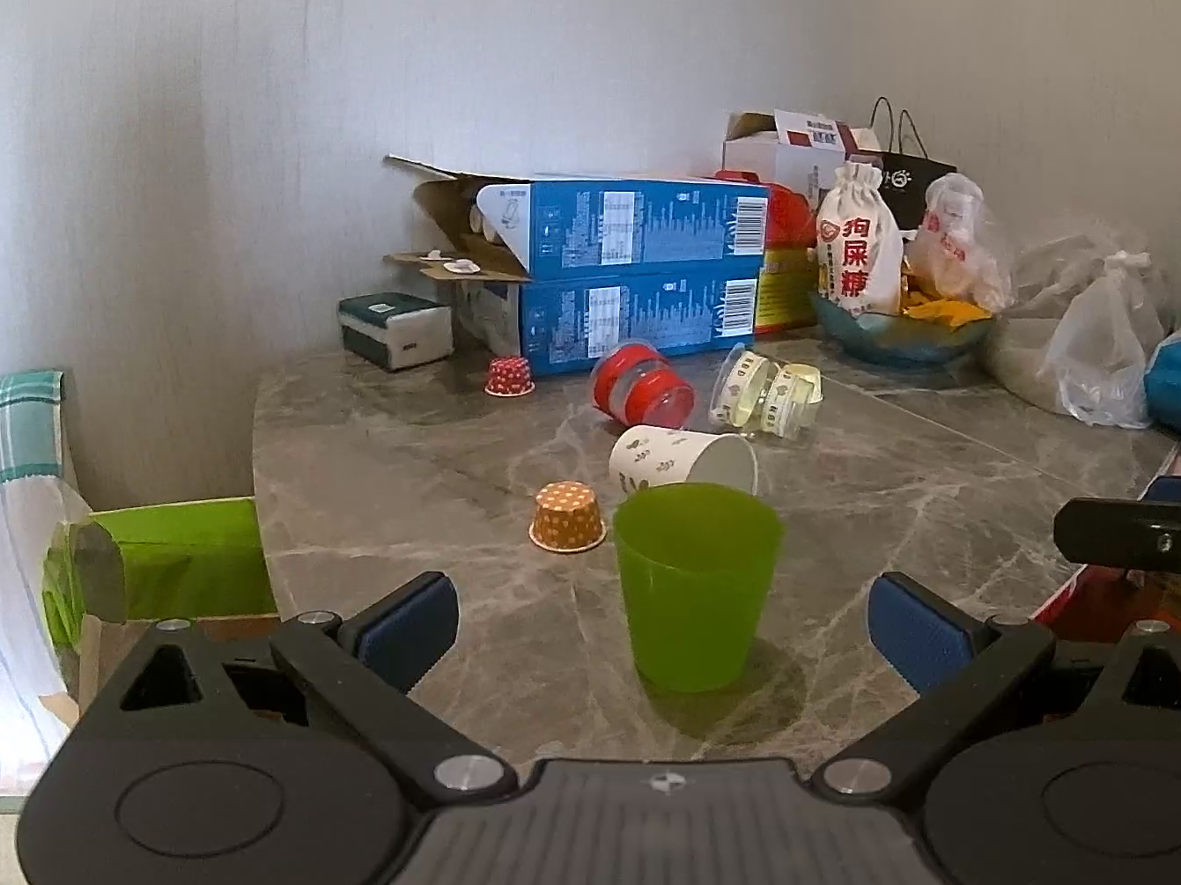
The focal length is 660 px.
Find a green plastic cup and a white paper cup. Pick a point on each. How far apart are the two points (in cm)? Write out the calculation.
Green plastic cup: pixel (697, 582), depth ≈ 25.8 cm
White paper cup: pixel (680, 460), depth ≈ 39.1 cm
Difference in the image plane ≈ 4.1 cm
Depth difference = 39.1 - 25.8 = 13.3 cm
Total distance = √(difference in the image plane² + depth difference²) = √(4.1² + 13.3²) = 13.9 cm
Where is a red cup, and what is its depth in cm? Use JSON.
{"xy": [645, 388], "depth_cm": 52.6}
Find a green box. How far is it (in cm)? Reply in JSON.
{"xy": [167, 560], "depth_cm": 38.1}
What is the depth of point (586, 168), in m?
0.901
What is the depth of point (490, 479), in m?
0.478
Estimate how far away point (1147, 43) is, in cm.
68.7
